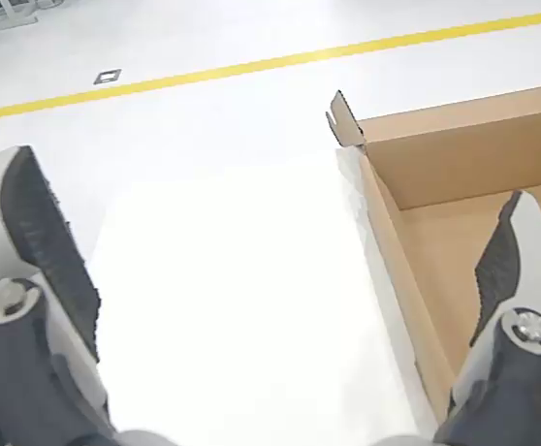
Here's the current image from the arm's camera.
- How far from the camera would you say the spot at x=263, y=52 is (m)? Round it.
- 2.14 m, roughly.
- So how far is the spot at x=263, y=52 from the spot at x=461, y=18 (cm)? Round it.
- Roughly 94 cm in a straight line.
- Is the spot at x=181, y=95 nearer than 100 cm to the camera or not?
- no
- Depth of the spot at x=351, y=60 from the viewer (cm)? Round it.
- Roughly 194 cm.
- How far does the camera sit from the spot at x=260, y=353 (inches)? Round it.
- The depth is 13 in.
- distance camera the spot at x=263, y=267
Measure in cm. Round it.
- 39 cm, roughly.
